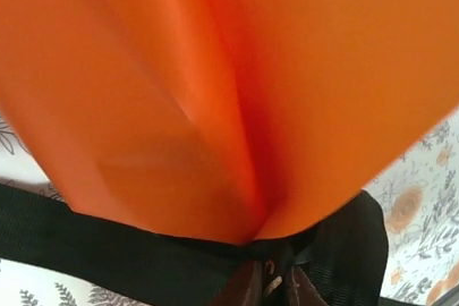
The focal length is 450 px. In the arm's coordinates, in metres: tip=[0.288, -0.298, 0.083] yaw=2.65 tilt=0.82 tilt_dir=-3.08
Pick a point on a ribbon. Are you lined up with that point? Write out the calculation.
Ribbon: pixel (82, 243)
Spot straight below the gripper: (165, 204)
Offset right in the image ≈ -0.042 m
Offset up in the image ≈ 0.002 m
Image right, in the arm's axes = (cos(yaw), sin(yaw)) = (cos(2.65), sin(2.65)) = (-0.882, 0.472)
Image up, in the arm's axes = (-sin(yaw), cos(yaw)) = (-0.472, -0.882)
Move = offset right × image right + offset up × image up = -0.042 × (-0.882, 0.472) + 0.002 × (-0.472, -0.882) = (0.036, -0.022) m
Goal = tip + move = (0.288, -0.298) + (0.036, -0.022) = (0.324, -0.320) m
Distance to move = √(0.036² + (-0.022)²) = 0.042 m
Lined up (within 0.02 m)? 0.042 ≥ 0.02, so no
